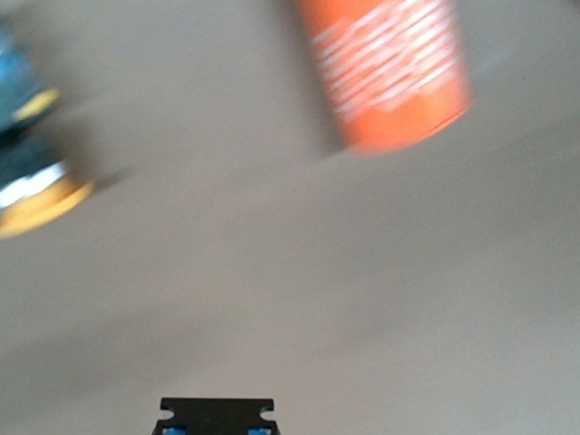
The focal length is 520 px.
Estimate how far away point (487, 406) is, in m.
0.33
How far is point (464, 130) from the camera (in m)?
0.25
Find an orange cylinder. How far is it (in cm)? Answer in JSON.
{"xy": [379, 16], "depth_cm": 18.4}
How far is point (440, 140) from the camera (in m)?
0.25
